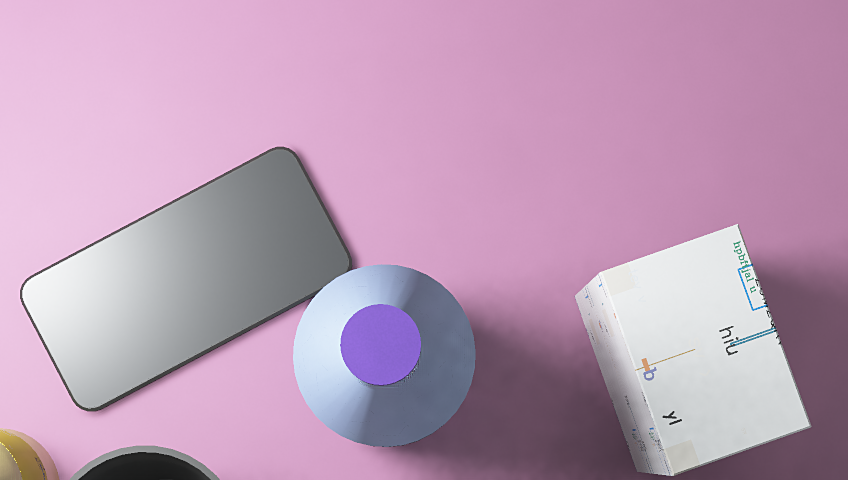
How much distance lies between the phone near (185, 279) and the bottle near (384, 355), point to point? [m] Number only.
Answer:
0.3
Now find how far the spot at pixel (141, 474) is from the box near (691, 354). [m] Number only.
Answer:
0.3
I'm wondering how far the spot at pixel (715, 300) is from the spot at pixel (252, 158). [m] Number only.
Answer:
0.3
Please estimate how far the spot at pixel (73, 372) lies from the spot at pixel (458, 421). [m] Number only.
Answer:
0.2
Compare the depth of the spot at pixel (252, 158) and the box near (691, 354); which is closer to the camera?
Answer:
box near (691, 354)
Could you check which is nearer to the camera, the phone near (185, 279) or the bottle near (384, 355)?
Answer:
bottle
